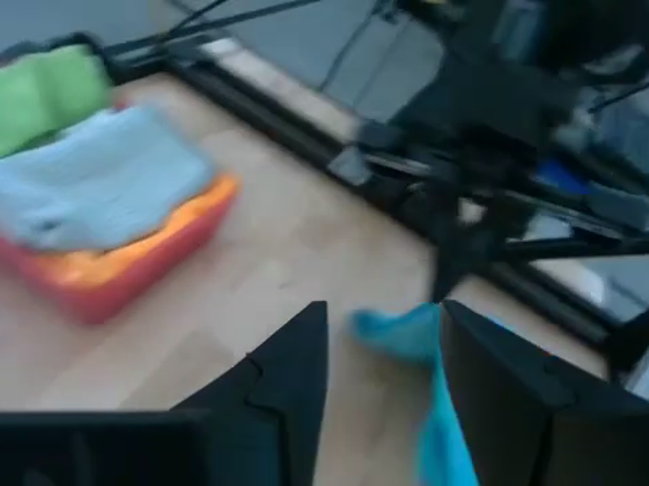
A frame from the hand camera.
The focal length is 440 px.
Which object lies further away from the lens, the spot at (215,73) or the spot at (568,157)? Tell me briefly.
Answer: The spot at (568,157).
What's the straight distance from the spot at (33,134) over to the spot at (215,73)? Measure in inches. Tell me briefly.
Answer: They're about 12.0 inches apart.
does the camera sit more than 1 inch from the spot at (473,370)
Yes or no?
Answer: yes
